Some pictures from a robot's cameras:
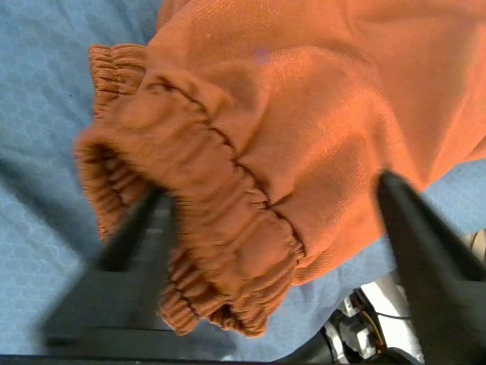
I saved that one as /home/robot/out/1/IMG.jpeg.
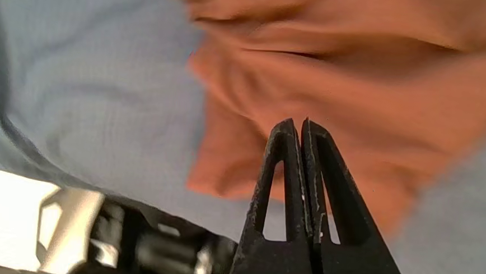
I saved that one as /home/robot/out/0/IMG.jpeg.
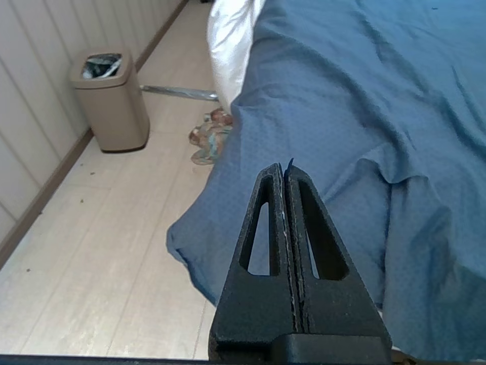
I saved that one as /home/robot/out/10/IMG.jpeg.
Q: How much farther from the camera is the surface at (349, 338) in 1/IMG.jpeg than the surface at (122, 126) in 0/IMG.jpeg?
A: 34.6 centimeters
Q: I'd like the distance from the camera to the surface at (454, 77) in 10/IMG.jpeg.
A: About 40.6 centimeters
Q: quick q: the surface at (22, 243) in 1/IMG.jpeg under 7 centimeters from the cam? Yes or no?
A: No
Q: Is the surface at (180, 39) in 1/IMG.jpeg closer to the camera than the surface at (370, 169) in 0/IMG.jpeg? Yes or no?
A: Yes
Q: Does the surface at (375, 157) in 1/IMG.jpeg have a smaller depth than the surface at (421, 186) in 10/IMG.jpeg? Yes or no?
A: Yes
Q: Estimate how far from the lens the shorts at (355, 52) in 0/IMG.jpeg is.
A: About 22.6 centimeters
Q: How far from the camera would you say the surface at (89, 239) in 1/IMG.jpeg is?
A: About 17.8 centimeters
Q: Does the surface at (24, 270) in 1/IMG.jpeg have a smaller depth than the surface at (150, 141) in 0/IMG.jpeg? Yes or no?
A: Yes
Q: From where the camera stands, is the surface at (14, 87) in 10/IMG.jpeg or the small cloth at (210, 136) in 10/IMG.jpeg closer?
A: The surface at (14, 87) in 10/IMG.jpeg
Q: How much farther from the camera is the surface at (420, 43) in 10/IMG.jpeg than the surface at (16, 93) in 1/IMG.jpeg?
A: 28.9 centimeters
